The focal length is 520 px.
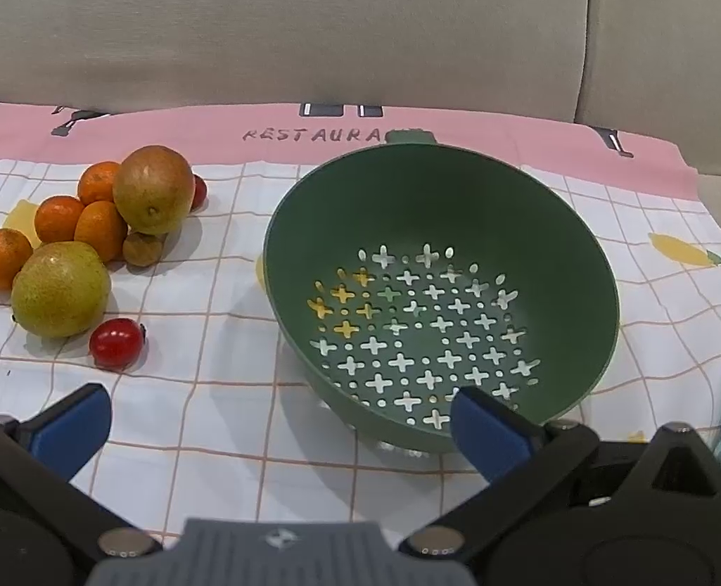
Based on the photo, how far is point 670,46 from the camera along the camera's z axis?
483 mm

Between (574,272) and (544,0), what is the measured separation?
34.5 cm

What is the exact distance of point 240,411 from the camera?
289 mm

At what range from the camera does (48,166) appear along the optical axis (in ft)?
1.403

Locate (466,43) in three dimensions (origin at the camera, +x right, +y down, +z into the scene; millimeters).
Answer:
(117, -254, 495)

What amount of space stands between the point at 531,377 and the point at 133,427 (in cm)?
24.1

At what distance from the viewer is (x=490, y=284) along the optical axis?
1.185 feet

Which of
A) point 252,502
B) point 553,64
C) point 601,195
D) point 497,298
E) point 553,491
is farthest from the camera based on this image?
point 553,64

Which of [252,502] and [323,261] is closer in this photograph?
[252,502]

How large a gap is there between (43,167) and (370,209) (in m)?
0.326

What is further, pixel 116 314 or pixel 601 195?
pixel 601 195

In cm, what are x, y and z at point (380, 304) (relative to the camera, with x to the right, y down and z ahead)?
(1.3, 0.7, 34.8)

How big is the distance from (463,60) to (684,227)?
0.281m

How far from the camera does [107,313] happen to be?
32.6cm

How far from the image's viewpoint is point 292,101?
20.65 inches

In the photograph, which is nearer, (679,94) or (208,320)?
(208,320)

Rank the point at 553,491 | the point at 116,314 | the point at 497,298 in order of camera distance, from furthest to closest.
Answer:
1. the point at 497,298
2. the point at 116,314
3. the point at 553,491

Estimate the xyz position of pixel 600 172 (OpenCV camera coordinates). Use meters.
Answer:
(0.237, -0.113, 0.466)

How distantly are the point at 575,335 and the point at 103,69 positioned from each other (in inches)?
21.04

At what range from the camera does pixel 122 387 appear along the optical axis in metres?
0.290

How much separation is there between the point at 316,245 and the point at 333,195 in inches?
1.24

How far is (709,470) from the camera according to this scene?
0.236ft

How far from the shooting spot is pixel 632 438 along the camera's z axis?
28.5 centimetres
